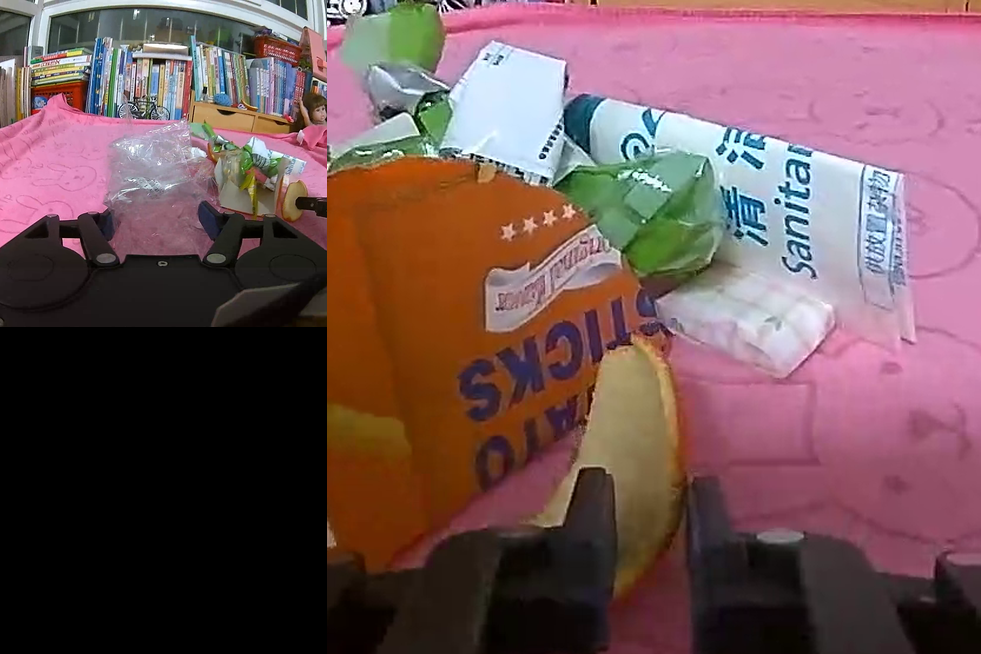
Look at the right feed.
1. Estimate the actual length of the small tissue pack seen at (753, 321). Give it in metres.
Somewhere around 0.042 metres.
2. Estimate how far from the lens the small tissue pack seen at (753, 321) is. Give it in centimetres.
Roughly 22.9 centimetres.
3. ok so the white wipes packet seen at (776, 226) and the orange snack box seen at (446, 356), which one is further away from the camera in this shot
The white wipes packet is farther.
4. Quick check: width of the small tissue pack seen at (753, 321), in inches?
Best guess: 1.0 inches.
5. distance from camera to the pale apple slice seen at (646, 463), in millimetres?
Looks like 145 millimetres.
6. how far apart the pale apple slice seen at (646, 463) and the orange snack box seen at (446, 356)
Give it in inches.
~2.2 inches
